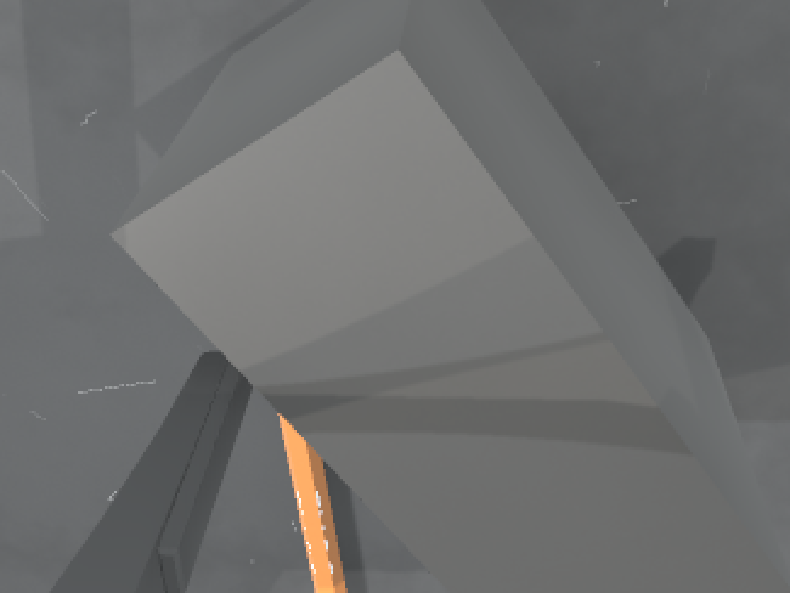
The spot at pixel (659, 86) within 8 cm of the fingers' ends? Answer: Yes
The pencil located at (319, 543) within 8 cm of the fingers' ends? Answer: No
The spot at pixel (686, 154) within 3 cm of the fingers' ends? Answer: No
